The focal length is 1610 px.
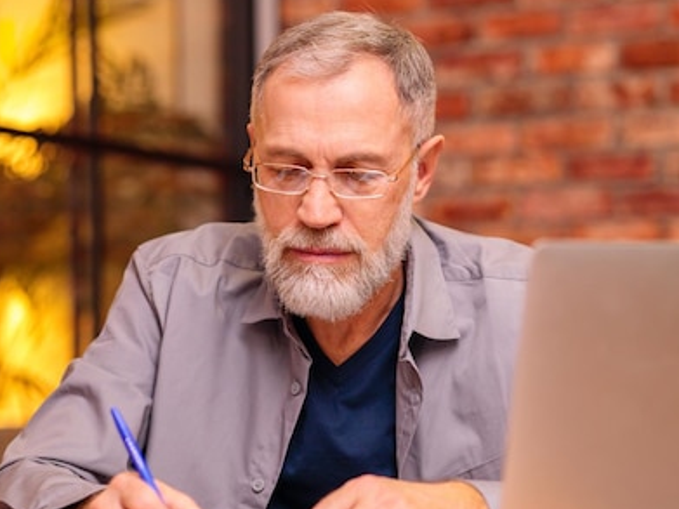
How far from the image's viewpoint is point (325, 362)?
6.88 feet

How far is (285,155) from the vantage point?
195 cm

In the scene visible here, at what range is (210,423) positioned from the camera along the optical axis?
2.07 metres

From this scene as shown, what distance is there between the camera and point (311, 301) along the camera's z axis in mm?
1973

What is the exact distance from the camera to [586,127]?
12.9ft

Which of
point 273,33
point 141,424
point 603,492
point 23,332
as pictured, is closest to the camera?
point 603,492

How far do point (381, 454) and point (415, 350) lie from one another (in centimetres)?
14

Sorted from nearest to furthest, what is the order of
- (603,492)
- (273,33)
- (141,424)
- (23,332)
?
(603,492), (141,424), (23,332), (273,33)

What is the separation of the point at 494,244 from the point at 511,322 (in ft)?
0.45

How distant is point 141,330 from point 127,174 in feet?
6.64

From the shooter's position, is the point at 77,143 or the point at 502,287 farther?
the point at 77,143

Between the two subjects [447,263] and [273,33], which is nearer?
[447,263]

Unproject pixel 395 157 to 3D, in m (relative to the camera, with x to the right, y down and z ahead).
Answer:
(0.07, -0.12, 2.03)

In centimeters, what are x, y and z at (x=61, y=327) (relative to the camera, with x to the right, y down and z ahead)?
(-66, 17, 382)

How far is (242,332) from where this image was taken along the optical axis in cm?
212

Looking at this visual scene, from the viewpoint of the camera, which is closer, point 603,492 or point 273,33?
point 603,492

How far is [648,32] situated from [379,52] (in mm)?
1965

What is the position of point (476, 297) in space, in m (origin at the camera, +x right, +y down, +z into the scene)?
(0.19, 0.06, 2.18)

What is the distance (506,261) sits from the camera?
2.21 metres

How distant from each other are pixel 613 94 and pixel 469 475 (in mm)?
2000

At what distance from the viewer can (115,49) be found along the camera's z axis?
13.3 ft

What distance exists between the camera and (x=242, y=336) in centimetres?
212

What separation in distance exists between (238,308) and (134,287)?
0.46ft
